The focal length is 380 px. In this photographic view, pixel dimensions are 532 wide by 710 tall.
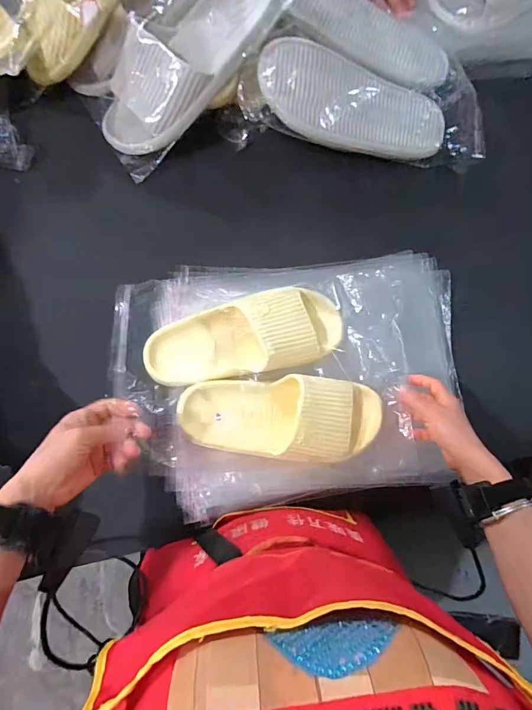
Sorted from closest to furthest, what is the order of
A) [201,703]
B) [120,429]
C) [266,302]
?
[201,703], [120,429], [266,302]

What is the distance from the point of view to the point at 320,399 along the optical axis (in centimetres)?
46.6

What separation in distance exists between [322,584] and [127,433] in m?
0.25

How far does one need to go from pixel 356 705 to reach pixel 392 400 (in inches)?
16.19

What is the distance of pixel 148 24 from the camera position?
0.48m

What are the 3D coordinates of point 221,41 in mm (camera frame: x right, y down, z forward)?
(-59, -412, 507)

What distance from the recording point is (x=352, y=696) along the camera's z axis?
166 mm

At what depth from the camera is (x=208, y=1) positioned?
1.617 feet

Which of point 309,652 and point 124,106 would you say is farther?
point 124,106

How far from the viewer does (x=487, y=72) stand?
2.167 feet

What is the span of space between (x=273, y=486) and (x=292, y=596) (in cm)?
27.2

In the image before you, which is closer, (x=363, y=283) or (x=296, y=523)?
(x=296, y=523)

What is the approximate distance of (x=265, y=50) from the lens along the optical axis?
507mm

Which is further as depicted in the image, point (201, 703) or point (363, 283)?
point (363, 283)

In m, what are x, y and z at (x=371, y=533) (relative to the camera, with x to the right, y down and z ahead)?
(0.126, 0.214, 0.461)

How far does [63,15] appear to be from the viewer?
0.48m

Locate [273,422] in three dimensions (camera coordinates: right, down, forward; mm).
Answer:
(10, 88, 501)

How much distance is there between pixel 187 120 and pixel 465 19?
48.6 centimetres

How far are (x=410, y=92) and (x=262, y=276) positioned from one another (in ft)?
1.14

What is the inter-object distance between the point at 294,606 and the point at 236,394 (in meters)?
0.32

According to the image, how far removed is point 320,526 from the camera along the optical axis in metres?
0.42

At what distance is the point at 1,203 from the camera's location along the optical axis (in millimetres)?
549

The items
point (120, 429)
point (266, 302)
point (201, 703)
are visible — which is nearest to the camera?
point (201, 703)
